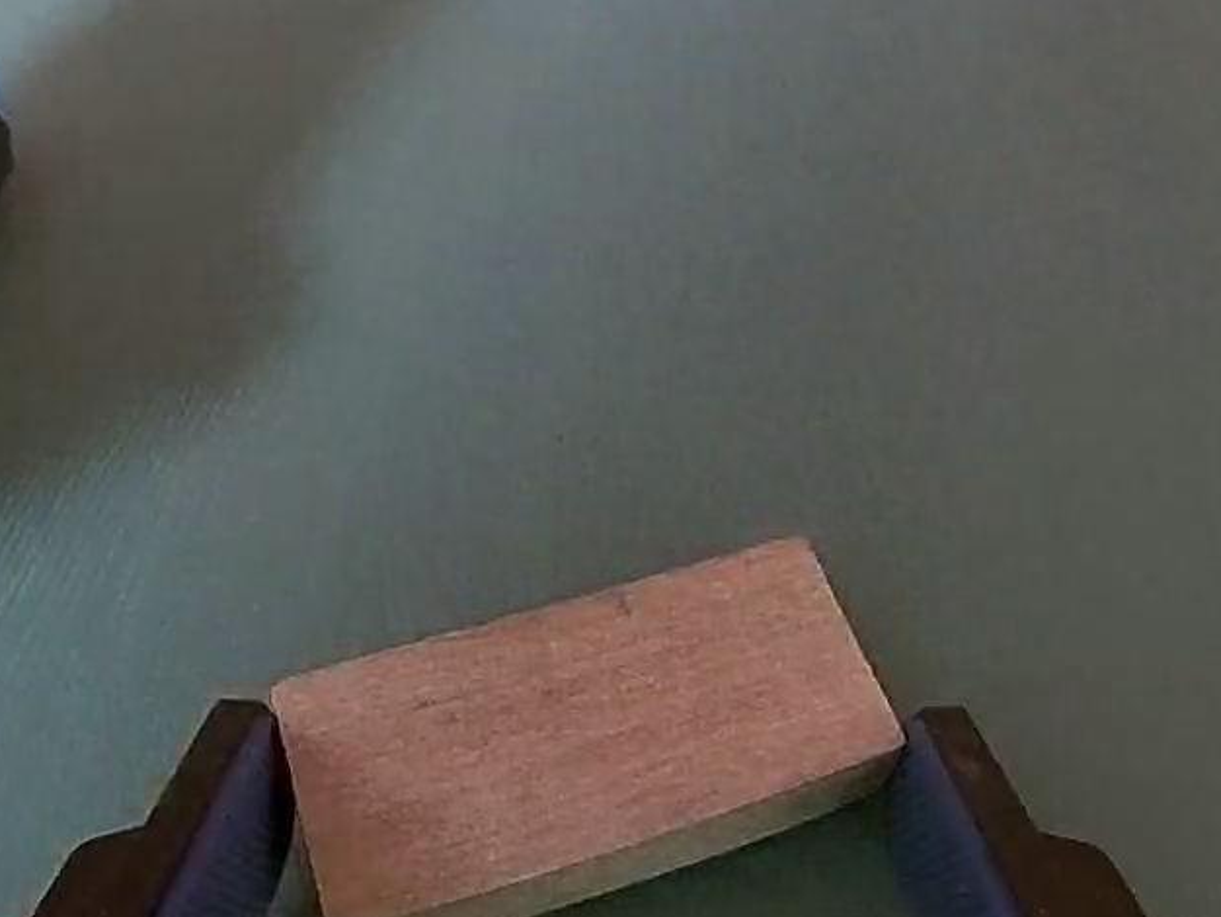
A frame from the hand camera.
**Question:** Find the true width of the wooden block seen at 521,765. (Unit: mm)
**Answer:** 30 millimeters.

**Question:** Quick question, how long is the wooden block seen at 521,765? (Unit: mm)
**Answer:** 59 millimeters.

